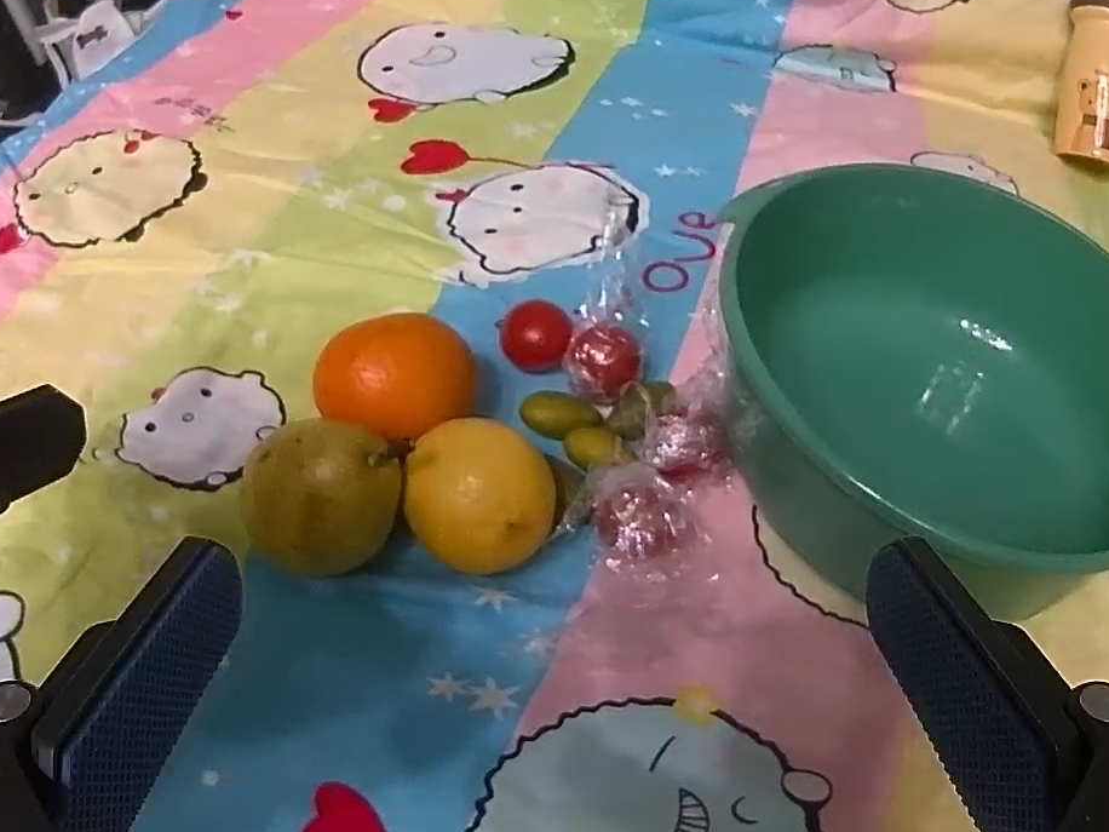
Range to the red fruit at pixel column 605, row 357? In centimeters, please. The red fruit at pixel column 605, row 357 sits about 31 cm away.
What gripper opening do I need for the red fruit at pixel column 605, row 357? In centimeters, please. Around 3 cm across.
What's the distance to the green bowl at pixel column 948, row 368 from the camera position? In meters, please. Estimated at 0.32 m.
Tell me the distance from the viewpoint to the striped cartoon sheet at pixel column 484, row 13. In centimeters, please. The striped cartoon sheet at pixel column 484, row 13 sits about 62 cm away.
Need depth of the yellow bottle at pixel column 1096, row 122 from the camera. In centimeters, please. About 44 cm from the camera.
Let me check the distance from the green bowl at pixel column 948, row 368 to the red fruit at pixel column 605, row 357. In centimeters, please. I get 17 cm.
